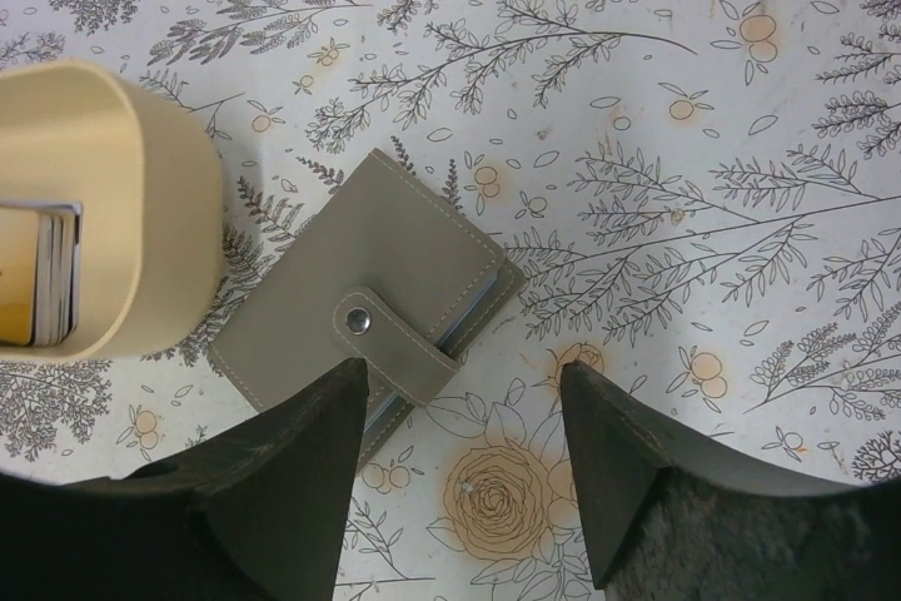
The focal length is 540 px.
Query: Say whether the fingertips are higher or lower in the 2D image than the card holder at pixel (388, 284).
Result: lower
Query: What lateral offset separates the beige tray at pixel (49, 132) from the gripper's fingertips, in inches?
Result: 7.0 inches left
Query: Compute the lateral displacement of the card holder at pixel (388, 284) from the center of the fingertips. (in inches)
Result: 1.1 inches left
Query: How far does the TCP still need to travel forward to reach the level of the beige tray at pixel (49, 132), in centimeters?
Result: 12.3 centimeters
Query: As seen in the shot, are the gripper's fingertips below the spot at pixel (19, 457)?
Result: no
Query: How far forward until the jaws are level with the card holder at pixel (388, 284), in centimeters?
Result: 5.0 centimeters
